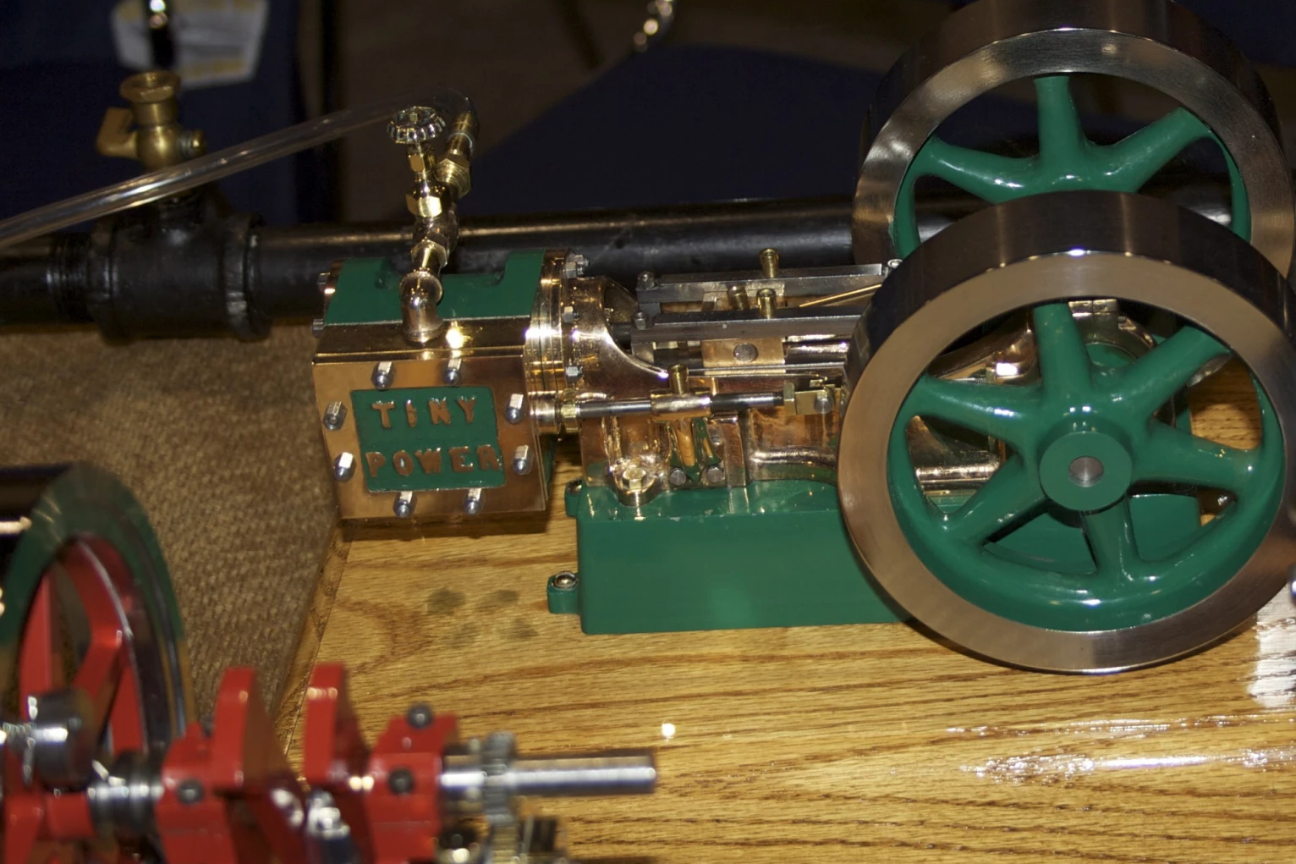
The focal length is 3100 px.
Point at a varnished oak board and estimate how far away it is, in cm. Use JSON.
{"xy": [909, 721], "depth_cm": 120.9}
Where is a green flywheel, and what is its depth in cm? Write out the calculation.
Pixel: (1079, 434)
Edges: (875, 581), (1282, 283)
Size in pixels = √((1282 − 875)² + (581 − 283)²) = 504 px
Actual size ≈ 19.2 cm
Depth = focal length × actual size / size in pixels = 3100 × 19.2 / 504 = 118.1 cm
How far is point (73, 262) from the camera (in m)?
1.458
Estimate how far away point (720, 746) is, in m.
1.204
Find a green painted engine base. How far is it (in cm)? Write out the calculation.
Pixel: (762, 559)
Edges: (547, 590), (1192, 530)
Size in pixels = √((1192 − 547)² + (590 − 530)²) = 648 px
Actual size ≈ 26.0 cm
Depth = focal length × actual size / size in pixels = 3100 × 26.0 / 648 = 124.4 cm
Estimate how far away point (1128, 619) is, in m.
1.192
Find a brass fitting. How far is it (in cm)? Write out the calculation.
Pixel: (431, 209)
Edges: (421, 343), (440, 113)
Size in pixels = √((440 − 421)² + (343 − 113)²) = 231 px
Actual size ≈ 9.3 cm
Depth = focal length × actual size / size in pixels = 3100 × 9.3 / 231 = 124.8 cm
